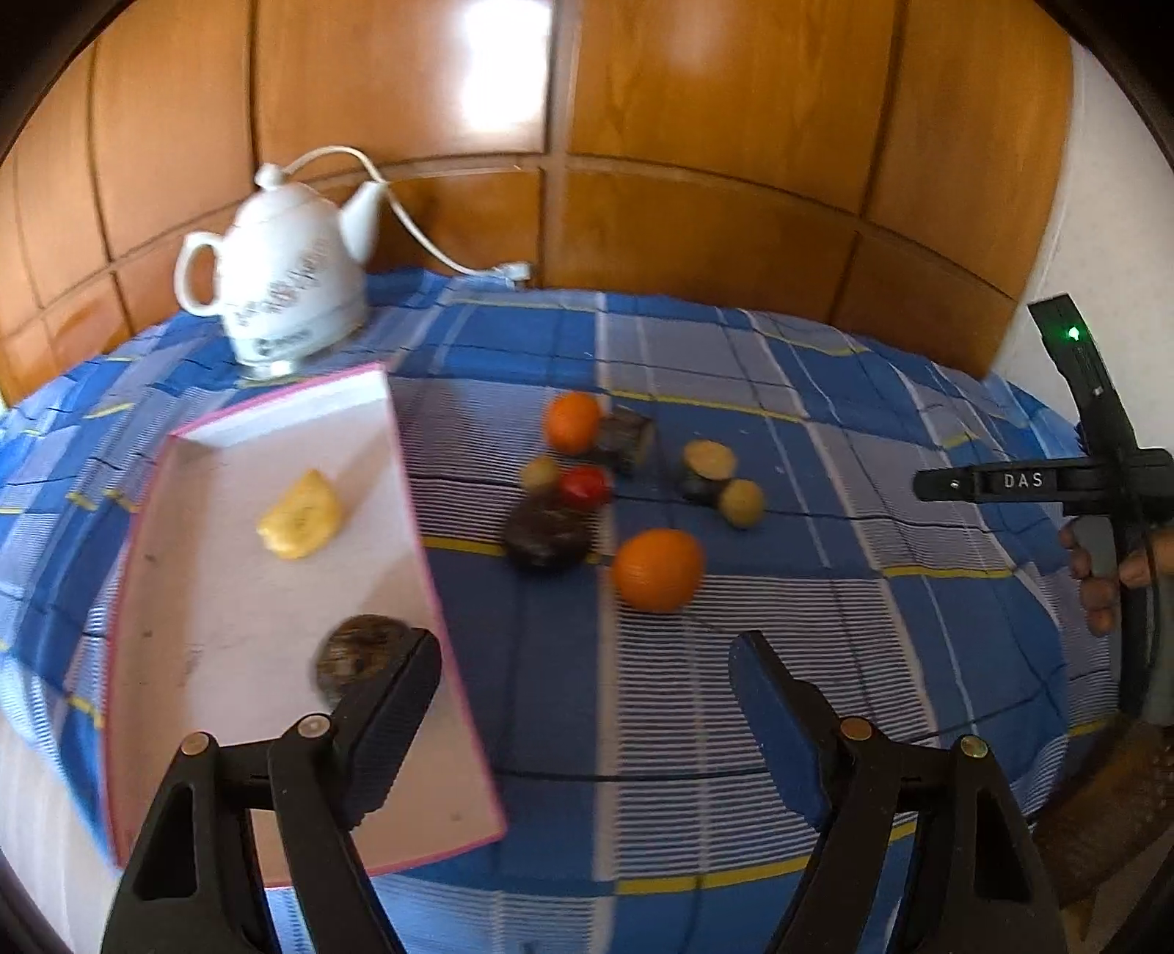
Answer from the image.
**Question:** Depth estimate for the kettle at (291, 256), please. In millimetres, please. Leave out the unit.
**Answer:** 268

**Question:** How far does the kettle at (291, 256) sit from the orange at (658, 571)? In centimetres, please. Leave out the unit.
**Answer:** 37

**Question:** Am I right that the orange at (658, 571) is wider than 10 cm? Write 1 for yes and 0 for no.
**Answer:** 0

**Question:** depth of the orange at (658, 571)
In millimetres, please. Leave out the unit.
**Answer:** 186

